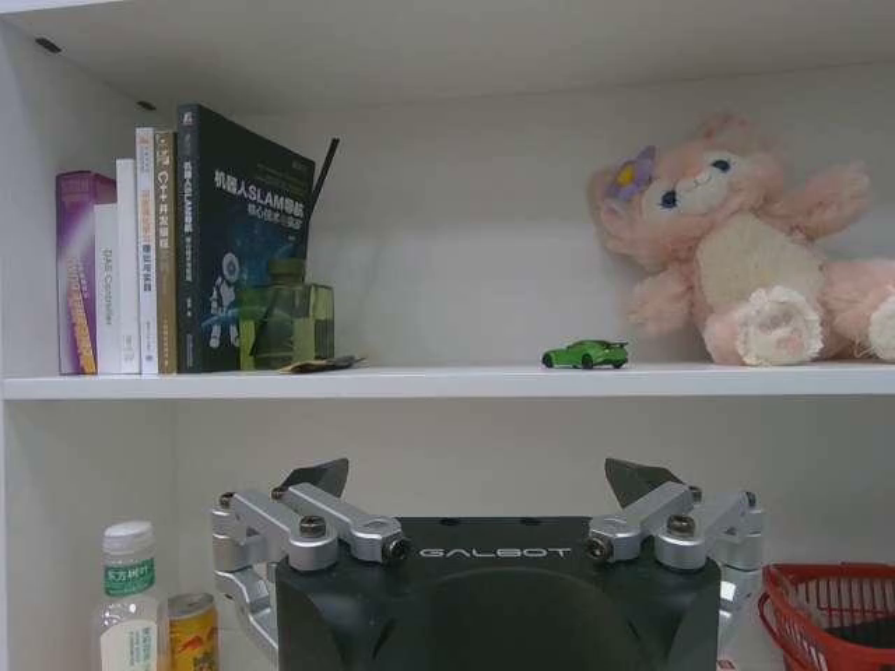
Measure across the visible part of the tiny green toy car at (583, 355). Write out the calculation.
Physical size ≈ 7.6 cm
Endpoints: (543, 355), (627, 355)
Size in the image = 627 - 543 = 84 px
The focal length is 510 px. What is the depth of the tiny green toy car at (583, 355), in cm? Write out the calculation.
Depth = focal length * physical size / size in the image = 510 * 7.6 / 84 = 46.1 cm
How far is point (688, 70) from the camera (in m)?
0.573
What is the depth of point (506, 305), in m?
0.646
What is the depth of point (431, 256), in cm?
66.1
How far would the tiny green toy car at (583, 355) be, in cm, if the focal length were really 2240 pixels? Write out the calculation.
Depth = focal length * physical size / size in the image = 2240 * 7.6 / 84 = 202.7 cm
